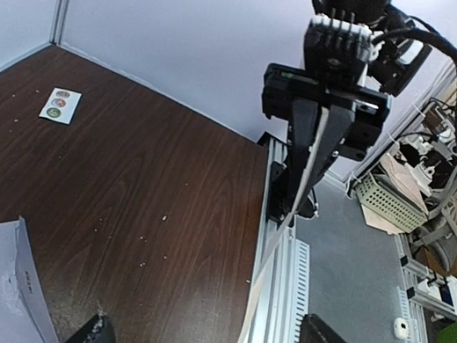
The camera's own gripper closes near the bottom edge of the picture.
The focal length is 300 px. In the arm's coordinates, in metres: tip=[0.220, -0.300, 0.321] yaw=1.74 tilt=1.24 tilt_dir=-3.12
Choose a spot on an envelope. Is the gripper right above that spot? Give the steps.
Envelope: at (3, 296)
Where the gripper would land: below the image
Gap right in the image ≈ -0.163 m
Gap up in the image ≈ 0.077 m
Image right, in the arm's axes = (cos(yaw), sin(yaw)) = (cos(1.74), sin(1.74)) = (-0.168, 0.986)
Image up, in the arm's axes = (-sin(yaw), cos(yaw)) = (-0.986, -0.168)
Move = gap right × image right + gap up × image up = -0.163 × (-0.168, 0.986) + 0.077 × (-0.986, -0.168) = (-0.049, -0.174) m
Goal = tip + move = (0.220, -0.300) + (-0.049, -0.174) = (0.171, -0.474) m
Length of the move = √((-0.049)² + (-0.174)²) = 0.181 m
Lined up (within 0.02 m)? 0.181 ≥ 0.02, so no
